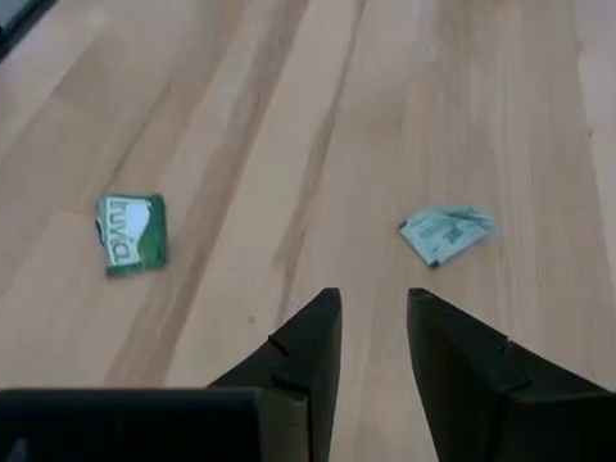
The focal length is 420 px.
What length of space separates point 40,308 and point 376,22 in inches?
12.50

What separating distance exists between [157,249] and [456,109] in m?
0.228

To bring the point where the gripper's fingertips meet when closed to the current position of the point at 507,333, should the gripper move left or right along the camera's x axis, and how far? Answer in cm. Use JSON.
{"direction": "right", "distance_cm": 9.2}

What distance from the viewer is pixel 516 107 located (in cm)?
31.0

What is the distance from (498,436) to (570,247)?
0.775 feet

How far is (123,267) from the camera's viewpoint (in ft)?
0.718

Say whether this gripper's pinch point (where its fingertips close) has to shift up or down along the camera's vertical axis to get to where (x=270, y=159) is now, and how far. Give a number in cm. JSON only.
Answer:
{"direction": "up", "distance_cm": 6.5}

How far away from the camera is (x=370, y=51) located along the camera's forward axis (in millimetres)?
329

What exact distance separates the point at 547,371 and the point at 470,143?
0.253m

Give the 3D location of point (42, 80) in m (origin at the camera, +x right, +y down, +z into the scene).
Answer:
(-0.178, -0.101, 0.288)

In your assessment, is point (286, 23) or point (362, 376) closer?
point (362, 376)

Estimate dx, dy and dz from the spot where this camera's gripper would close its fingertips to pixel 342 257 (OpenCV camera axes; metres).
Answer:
(0.003, -0.005, 0.127)

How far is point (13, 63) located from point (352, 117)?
0.772 ft

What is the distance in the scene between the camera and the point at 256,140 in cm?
27.4

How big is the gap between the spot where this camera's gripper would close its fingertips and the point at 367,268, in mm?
126

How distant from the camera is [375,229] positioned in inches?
9.71

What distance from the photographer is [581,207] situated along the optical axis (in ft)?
0.874

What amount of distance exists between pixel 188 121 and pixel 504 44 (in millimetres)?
270

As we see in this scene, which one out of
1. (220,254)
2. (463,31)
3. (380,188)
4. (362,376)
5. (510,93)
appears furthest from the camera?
(463,31)

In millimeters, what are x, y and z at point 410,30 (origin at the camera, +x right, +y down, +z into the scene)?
(86, -169, 347)

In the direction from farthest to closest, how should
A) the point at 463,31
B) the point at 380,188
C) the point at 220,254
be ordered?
the point at 463,31, the point at 380,188, the point at 220,254

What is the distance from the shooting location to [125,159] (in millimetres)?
260

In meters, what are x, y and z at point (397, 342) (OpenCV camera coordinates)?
(0.046, 0.057, 0.213)

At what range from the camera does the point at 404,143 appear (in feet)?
0.928

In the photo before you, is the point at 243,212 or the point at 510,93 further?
the point at 510,93

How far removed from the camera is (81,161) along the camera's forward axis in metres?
0.257

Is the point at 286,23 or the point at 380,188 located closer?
the point at 380,188
